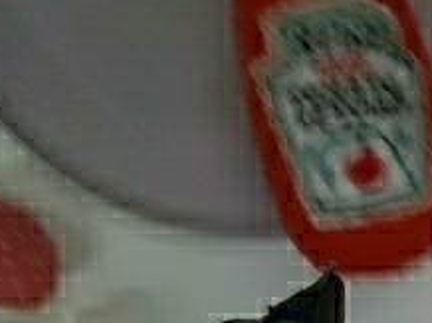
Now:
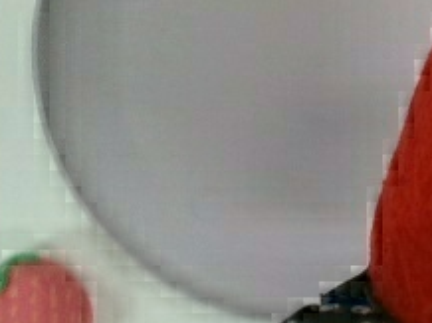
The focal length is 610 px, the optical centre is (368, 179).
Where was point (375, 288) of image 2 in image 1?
on the gripper
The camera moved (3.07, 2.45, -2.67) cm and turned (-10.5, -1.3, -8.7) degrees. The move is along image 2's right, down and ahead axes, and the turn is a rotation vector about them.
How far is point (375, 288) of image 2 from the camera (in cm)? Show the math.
Match in image 1: it moves with the camera, so can't triangulate
Depth by eye ≈ 13.2 cm
